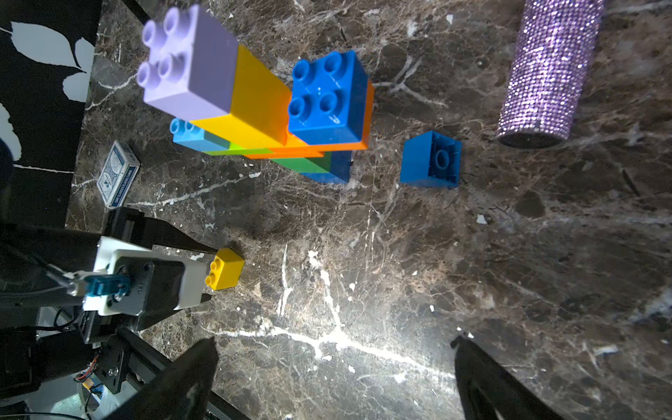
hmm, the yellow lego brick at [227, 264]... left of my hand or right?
To line up with the yellow lego brick at [227, 264], the gripper must shift left.
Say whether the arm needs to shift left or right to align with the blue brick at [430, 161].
Relative to my fingers, the blue brick at [430, 161] is on my right.
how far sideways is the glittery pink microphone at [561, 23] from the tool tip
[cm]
Centering the tool tip on the glittery pink microphone at [561, 23] calls for a sideways translation of 12.7 cm to the right.
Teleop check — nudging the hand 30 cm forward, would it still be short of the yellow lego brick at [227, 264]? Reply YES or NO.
NO
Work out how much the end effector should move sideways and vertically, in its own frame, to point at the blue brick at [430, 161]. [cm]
To center the blue brick at [430, 161] on the tool axis, the gripper moves 7.1 cm to the right and 4.4 cm up.
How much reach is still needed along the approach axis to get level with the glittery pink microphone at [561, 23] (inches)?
Along the tool axis, the glittery pink microphone at [561, 23] sits beyond the tool tip by 4.0 in.
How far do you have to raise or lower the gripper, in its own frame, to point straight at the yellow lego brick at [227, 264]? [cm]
The up/down move of the end effector in its own frame that lines it up with the yellow lego brick at [227, 264] is 7.3 cm down.
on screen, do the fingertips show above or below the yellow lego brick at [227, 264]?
In the camera image, the fingertips are below the yellow lego brick at [227, 264].
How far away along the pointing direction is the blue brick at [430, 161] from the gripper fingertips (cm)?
Depth-wise, along the approach, the blue brick at [430, 161] lies in front of the fingers by 11.1 cm.
